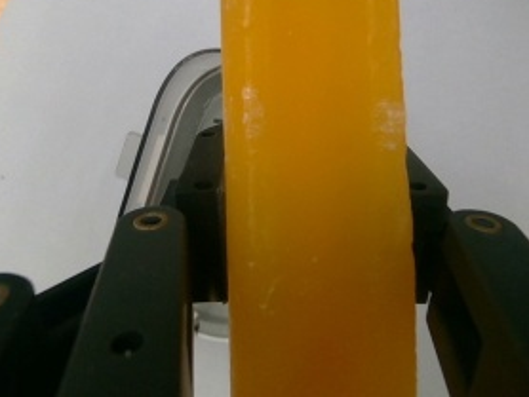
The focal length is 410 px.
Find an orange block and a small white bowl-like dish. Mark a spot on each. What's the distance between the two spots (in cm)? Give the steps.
Orange block: at (316, 177), depth: about 7.7 cm
Small white bowl-like dish: at (156, 132), depth: about 18.8 cm
Difference in the image plane: about 6.2 cm
Depth difference = 18.8 - 7.7 = 11.1 cm
Total distance = sqrt(difference in the image plane^2 + depth difference^2) = sqrt(6.2^2 + 11.1^2) = 12.7 cm
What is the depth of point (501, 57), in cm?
23.1
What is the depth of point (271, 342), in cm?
7.4
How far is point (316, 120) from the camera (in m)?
0.08
